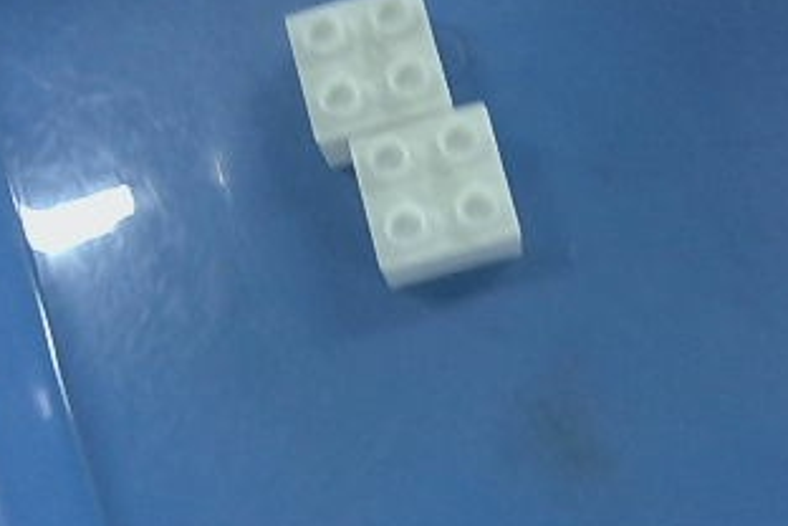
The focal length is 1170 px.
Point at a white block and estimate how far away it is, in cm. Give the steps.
Position in the image: (430, 178)
Endpoints: (417, 120), (456, 272)
Apparent size = sqrt((456 - 417)^2 + (272 - 120)^2) = 157 px
Physical size ≈ 3.5 cm
Distance = focal length * physical size / apparent size = 1170 * 3.5 / 157 = 26.1 cm
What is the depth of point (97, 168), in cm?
28.7
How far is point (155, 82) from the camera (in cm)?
29.0
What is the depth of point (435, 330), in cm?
27.1
